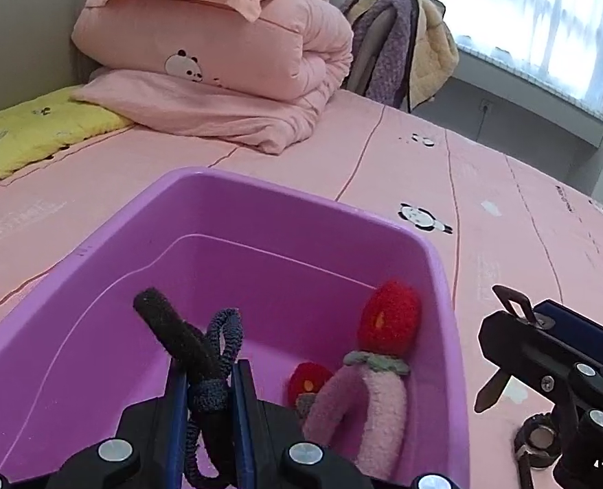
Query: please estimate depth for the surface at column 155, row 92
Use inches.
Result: 35.1 in
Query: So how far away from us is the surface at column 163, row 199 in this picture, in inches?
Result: 13.3 in
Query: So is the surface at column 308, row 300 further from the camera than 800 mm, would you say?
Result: No
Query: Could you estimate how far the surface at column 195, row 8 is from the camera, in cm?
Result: 79.6 cm
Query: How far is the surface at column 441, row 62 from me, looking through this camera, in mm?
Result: 1736 mm
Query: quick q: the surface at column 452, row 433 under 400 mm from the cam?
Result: Yes
